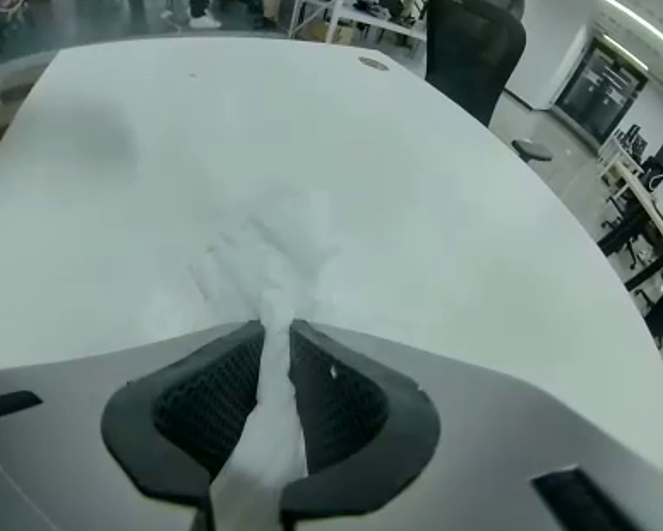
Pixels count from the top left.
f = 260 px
The distance from the camera to the table near (x=228, y=103) is 194 millimeters.
Measured point to point, the point at (x=516, y=197) and the white tissue near (x=273, y=249) are 281 millimeters apart.
Seen from the camera, the point at (x=285, y=19) lies at a depth of 1883 millimeters.
The range offset of the point at (x=478, y=309) beyond the white tissue near (x=273, y=249) is 32 millimeters.
The point at (x=516, y=197) and the point at (x=250, y=396) differ in depth, and the closer of them is the point at (x=250, y=396).
